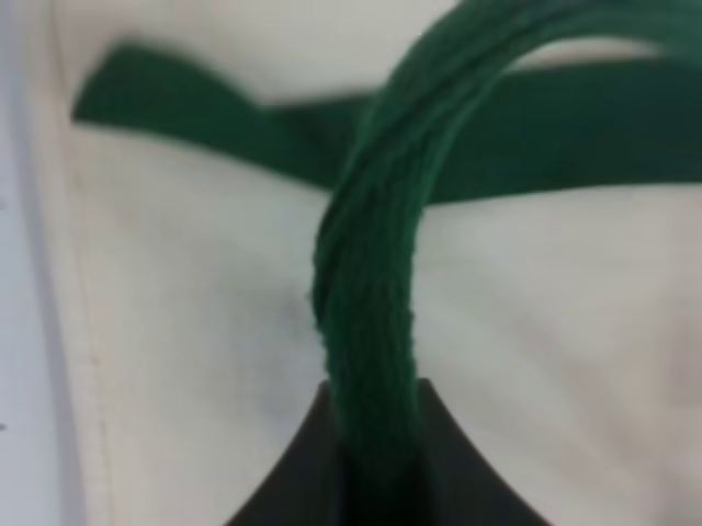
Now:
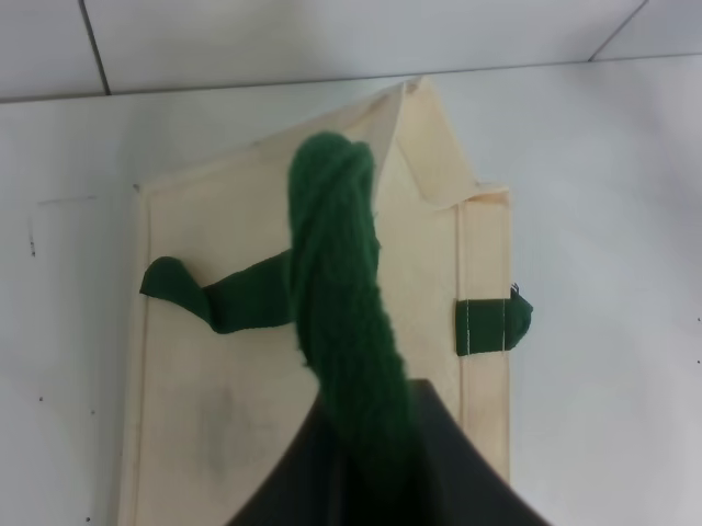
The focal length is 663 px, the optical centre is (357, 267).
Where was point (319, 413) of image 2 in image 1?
on the gripper
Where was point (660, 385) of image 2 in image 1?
out of view
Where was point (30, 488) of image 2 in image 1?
[3, 357]
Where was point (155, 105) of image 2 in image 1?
out of view
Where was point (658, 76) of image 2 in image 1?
out of view
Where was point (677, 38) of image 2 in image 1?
out of view
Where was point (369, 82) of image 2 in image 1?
out of view
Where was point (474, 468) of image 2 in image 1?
on the gripper
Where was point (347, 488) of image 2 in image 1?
on the gripper
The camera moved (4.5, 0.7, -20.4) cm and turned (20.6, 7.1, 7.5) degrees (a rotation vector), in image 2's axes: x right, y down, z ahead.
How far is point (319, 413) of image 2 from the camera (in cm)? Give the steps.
Match in image 1: it moves with the camera, so can't triangulate
Depth ≈ 10.5 cm
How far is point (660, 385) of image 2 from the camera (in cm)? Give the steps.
Match in image 1: out of view, so can't triangulate
Depth ≈ 52.0 cm
